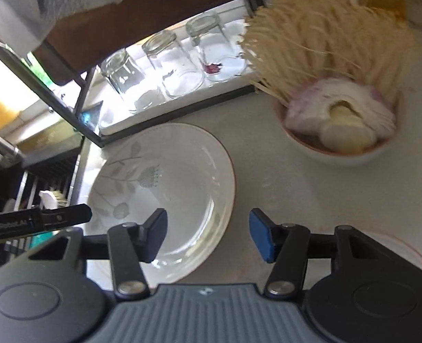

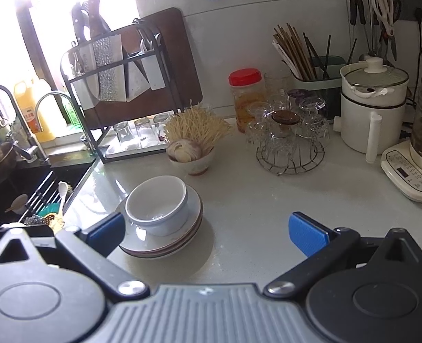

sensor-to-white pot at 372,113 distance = 45.9 cm.
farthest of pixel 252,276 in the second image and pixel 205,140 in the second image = Pixel 205,140 in the second image.
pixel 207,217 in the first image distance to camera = 25.1 cm.
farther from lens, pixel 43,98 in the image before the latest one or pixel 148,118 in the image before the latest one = Pixel 148,118 in the image before the latest one.
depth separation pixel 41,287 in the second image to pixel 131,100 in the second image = 65.6 cm.
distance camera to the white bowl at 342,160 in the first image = 17.5 cm.
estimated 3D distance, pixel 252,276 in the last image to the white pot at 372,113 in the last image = 41.1 cm.
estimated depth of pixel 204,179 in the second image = 61.0 cm.
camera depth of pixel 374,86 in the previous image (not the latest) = 16.7 cm.
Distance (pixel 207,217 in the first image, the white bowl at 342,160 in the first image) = 13.9 cm.
